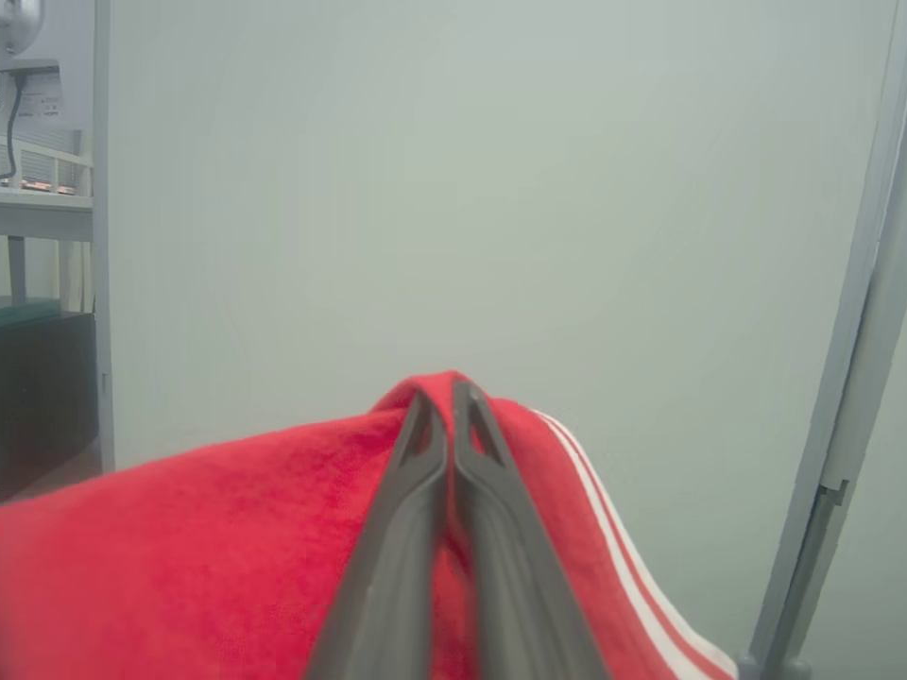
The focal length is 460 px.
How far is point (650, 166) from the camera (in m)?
0.519
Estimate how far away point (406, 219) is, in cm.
56.7
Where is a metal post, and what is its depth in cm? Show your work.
Position in the image: (854, 395)
Edge pixels: (832, 333), (894, 348)
Span in pixels = √((894 − 832)² + (348 − 333)²) = 64 px
True span ≈ 7.5 cm
Distance from the camera = focal length × true span ÷ span in pixels = 460 × 7.5 ÷ 64 = 53.9 cm
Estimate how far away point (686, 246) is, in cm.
52.8
